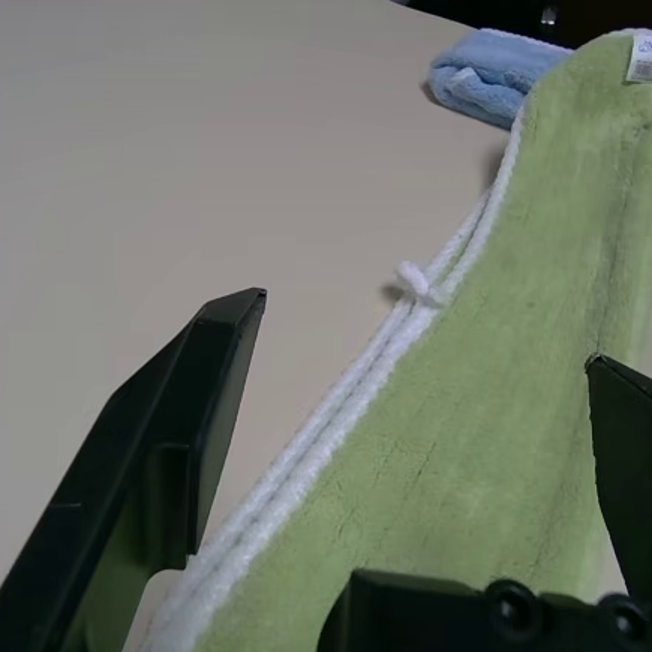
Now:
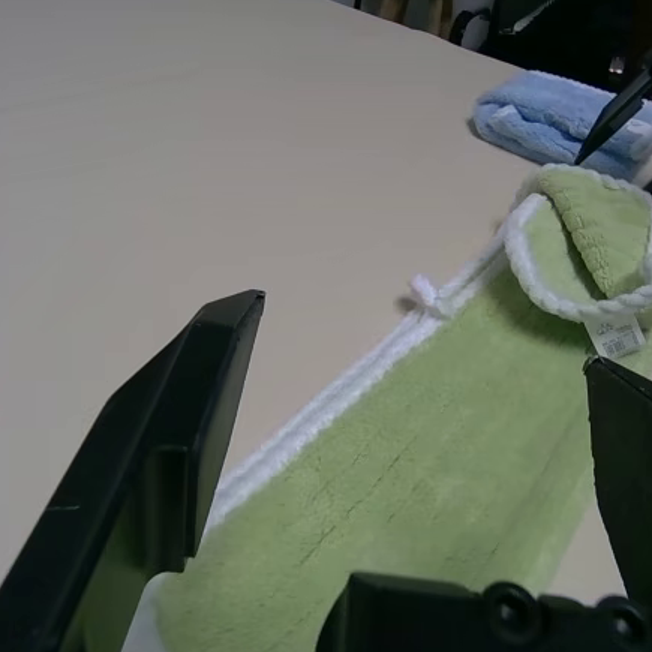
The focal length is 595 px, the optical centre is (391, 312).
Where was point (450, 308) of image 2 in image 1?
[443, 294]
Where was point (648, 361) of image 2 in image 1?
[640, 330]
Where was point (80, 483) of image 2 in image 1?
on the gripper
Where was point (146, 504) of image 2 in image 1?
on the gripper
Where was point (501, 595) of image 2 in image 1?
on the gripper
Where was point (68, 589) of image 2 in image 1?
on the gripper
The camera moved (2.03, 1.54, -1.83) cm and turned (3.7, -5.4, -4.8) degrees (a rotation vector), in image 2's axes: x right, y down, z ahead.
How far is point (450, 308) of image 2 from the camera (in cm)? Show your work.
Same point in image 1: (443, 294)
Lens distortion: small
With the camera's turn undone = (443, 294) rotated by (-3.7, 5.4, 4.8) degrees = (500, 339)
Shift in x = 500 − 450 = 50 px
Pixels from centre = 500 − 391 = 109 px
Depth = (focal length × move right − pixels from centre × move ahead) / shift = (595 × 2.03 − 109 × (-1.83)) / 50 = (1207.85 − (-199.47)) / 50 = 1407.32 / 50 = 28.1 cm
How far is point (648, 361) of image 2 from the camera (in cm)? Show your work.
Same point in image 1: (640, 330)
Lens distortion: small
With the camera's turn undone = (640, 330) rotated by (-3.7, 5.4, 4.8) degrees = (706, 395)
Shift in x = 706 − 648 = 58 px
Pixels from centre = 706 − 391 = 315 px
Depth = (focal length × move right − pixels from centre × move ahead) / shift = (595 × 2.03 − 315 × (-1.83)) / 58 = (1207.85 − (-576.45)) / 58 = 1784.3 / 58 = 30.8 cm
